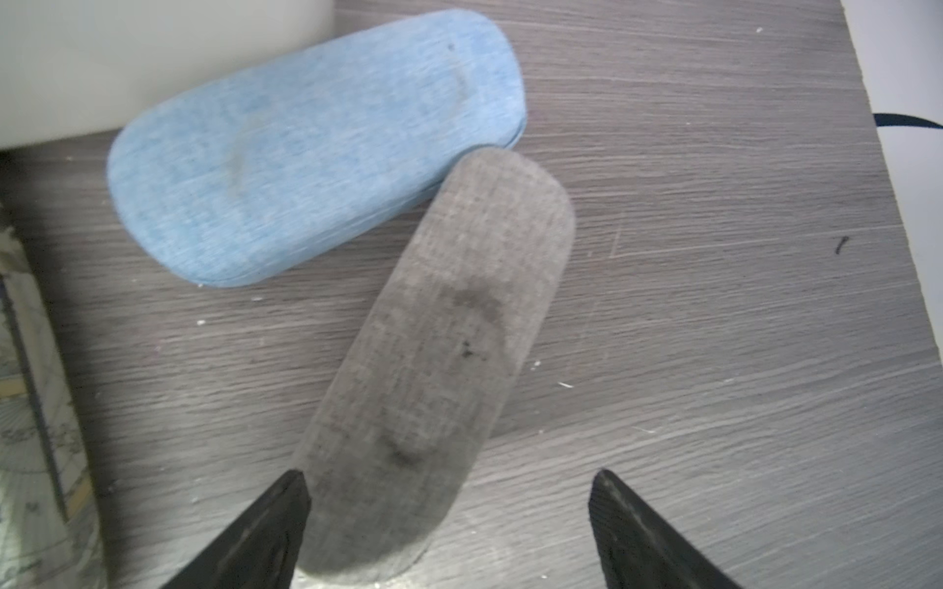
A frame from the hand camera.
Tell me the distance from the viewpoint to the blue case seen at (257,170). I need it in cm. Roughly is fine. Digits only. 11
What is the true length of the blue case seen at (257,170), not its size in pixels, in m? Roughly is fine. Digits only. 0.15
